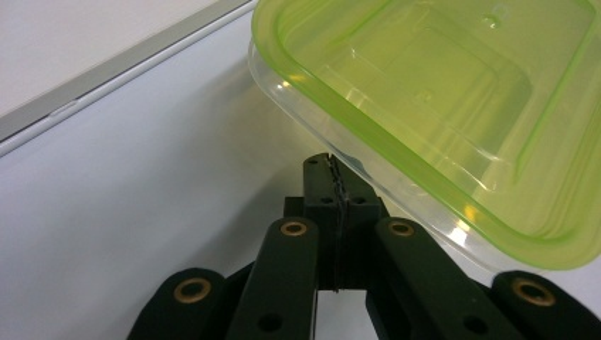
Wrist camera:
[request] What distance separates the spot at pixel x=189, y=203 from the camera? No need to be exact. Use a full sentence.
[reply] Judging by eye, the spot at pixel x=189, y=203 is 11 cm from the camera.
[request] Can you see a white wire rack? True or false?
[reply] False.
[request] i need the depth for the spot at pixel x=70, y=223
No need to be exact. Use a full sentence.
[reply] The range from the camera to the spot at pixel x=70, y=223 is 10 cm.
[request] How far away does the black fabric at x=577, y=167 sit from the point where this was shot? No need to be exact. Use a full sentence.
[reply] I don't see the black fabric anywhere in the frame.
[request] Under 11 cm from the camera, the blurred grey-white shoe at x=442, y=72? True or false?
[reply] I don't see a blurred grey-white shoe.
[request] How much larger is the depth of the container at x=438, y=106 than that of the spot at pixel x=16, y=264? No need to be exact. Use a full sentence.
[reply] The depth offset of the container at x=438, y=106 relative to the spot at pixel x=16, y=264 is 4 cm.
